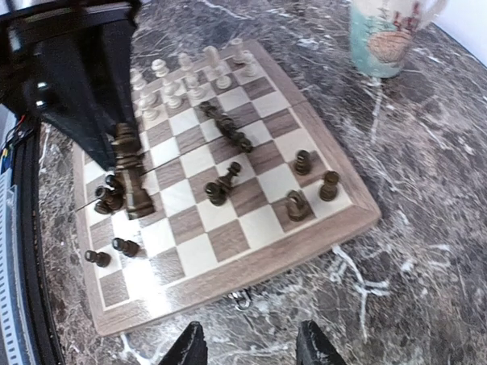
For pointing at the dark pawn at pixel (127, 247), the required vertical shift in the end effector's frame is down.
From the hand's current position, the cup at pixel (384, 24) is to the right.
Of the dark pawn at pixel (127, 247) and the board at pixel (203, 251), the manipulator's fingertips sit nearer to the board.
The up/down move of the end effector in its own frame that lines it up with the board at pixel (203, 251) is 5.8 cm down.
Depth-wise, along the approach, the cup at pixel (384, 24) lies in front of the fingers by 22.5 cm.
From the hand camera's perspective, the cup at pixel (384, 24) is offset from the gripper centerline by 14.9 cm up.
